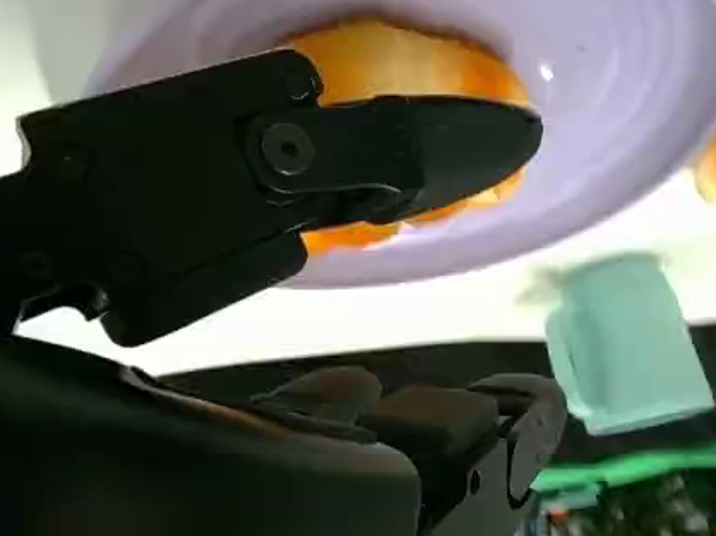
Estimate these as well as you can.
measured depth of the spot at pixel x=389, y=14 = 17 centimetres.
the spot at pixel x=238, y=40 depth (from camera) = 18 centimetres.
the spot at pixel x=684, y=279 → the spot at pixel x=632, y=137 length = 28 centimetres.
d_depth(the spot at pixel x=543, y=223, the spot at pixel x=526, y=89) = 6 centimetres.
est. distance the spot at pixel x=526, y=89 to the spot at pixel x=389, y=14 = 6 centimetres.
